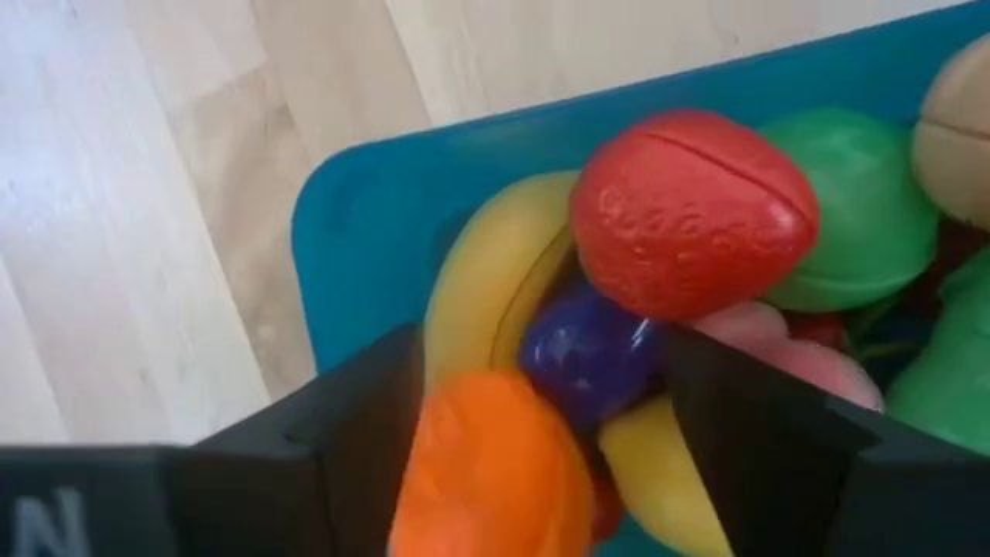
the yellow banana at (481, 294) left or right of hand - left
